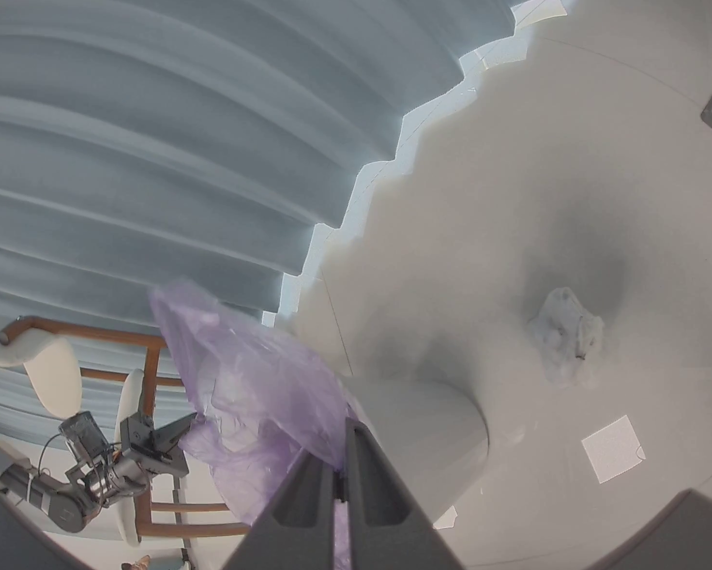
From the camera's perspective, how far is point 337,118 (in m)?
0.464

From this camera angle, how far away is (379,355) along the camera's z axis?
46.9cm

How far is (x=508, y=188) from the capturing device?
34.7 cm

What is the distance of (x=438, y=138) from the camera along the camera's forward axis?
473 millimetres

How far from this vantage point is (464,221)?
1.307ft

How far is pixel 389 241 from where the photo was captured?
1.704 ft

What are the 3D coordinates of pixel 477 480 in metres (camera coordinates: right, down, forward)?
(0.177, 0.272, 0.274)

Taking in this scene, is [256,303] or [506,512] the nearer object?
[506,512]

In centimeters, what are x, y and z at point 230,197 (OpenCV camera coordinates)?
(-30.1, -21.4, 55.2)

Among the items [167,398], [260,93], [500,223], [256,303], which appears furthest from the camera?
[167,398]

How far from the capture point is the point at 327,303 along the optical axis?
0.634 m

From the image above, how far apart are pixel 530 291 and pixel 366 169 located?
49.0 centimetres

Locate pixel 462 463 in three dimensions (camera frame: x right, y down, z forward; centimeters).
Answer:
(12.3, 19.8, 23.1)

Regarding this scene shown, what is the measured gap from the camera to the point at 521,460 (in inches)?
9.65

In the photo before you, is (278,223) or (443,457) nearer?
(443,457)

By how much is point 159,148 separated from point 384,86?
1.543 feet

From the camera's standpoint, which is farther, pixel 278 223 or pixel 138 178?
pixel 278 223

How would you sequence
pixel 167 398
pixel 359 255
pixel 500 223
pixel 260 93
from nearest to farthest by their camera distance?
pixel 500 223, pixel 260 93, pixel 359 255, pixel 167 398

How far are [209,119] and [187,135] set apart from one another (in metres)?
0.055

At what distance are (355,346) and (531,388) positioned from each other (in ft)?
1.123

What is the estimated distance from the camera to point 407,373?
1.361ft

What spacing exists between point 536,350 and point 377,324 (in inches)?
11.28

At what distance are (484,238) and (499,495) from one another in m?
0.371
